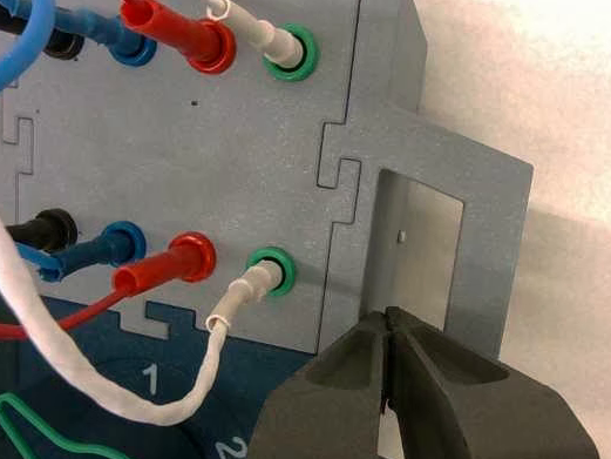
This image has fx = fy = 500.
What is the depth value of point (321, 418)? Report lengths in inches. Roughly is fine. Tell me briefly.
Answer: Looking through the camera, point (321, 418) is about 3 inches away.
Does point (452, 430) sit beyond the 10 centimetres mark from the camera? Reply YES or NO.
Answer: NO
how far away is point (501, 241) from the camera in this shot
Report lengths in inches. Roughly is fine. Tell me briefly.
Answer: From the lens, point (501, 241) is about 5 inches away.
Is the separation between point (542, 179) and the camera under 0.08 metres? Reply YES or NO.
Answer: NO
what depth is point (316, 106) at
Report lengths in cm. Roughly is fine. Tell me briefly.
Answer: The range from the camera to point (316, 106) is 13 centimetres.
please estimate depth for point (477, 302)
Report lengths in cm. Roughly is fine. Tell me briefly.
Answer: The range from the camera to point (477, 302) is 13 centimetres.
